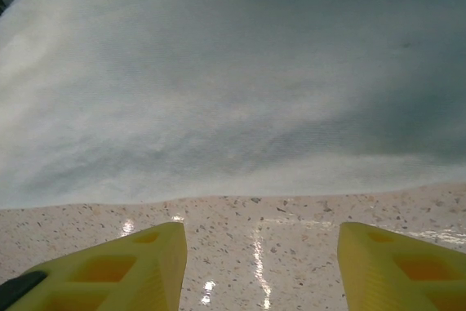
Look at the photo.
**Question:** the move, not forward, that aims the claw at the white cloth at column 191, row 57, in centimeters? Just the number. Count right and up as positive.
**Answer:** [-2.5, +4.1]

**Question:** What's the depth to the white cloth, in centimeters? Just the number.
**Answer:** 11.4

